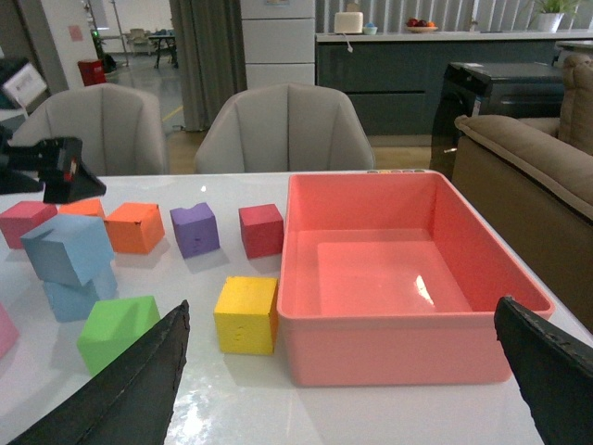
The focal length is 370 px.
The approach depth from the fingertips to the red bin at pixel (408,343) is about 16 centimeters.
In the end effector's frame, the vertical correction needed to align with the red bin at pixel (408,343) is 19 centimeters down.
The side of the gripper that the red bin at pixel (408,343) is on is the right.
